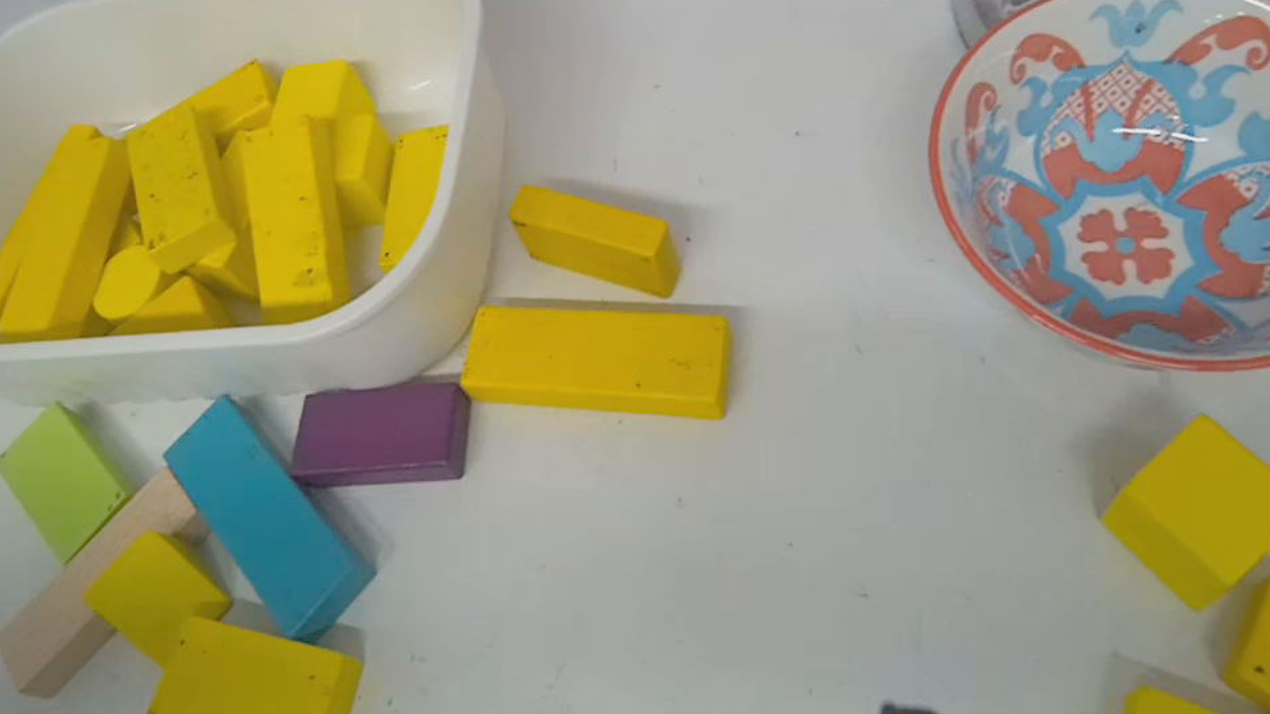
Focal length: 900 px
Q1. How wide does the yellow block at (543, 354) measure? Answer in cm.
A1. Just about 3.1 cm.

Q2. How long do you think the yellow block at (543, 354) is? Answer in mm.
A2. Somewhere around 88 mm.

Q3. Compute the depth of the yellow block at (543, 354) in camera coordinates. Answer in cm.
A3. Approximately 30.9 cm.

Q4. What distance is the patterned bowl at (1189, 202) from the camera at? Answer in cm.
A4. Around 28.6 cm.

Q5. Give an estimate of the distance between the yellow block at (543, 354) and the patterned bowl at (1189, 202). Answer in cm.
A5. Estimated: 21.0 cm.

